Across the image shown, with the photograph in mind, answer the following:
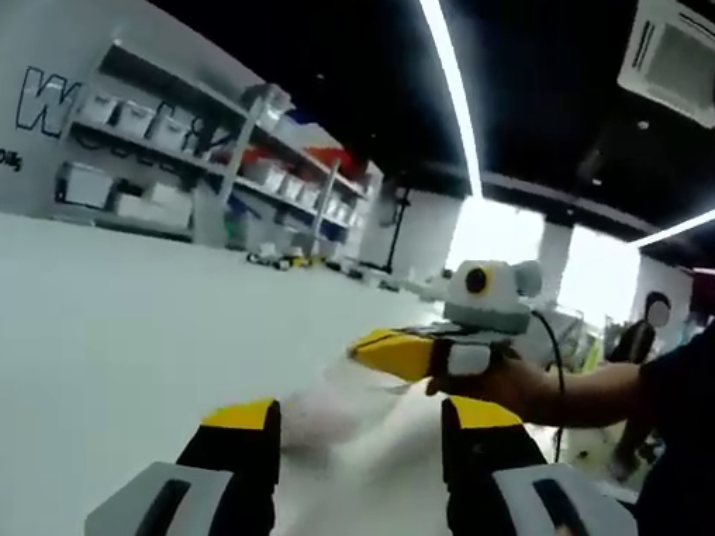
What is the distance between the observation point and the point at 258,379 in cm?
27.7

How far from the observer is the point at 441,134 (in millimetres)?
3916

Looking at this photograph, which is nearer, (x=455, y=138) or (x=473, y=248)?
(x=455, y=138)

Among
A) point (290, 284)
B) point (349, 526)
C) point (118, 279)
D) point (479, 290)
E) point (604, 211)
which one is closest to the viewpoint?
point (349, 526)

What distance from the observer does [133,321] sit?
0.29 meters

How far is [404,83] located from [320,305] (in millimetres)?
3236

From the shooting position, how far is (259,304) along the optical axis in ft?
1.87

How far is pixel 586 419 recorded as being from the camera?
9.21 inches

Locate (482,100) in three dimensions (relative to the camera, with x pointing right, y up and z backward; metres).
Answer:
(1.449, 1.970, -2.861)

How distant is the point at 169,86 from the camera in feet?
5.76

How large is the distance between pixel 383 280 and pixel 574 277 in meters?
4.56

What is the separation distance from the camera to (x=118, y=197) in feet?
5.66

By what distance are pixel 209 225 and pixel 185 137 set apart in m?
1.39

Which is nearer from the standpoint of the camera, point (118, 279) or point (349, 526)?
point (349, 526)

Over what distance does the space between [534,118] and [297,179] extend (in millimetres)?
2920

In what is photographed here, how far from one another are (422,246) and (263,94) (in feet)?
12.83

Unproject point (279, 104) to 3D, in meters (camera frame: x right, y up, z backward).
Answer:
(-0.770, 1.603, -2.533)

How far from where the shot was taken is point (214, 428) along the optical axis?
0.256 ft

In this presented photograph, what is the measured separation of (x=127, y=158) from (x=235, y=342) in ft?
8.69

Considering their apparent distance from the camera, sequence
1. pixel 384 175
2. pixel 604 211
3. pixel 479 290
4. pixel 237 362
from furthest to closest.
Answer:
pixel 384 175
pixel 604 211
pixel 237 362
pixel 479 290

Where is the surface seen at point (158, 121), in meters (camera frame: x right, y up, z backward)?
(-1.539, 1.135, -1.706)

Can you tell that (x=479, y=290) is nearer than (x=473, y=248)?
Yes

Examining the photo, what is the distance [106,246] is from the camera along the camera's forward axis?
57.9 centimetres
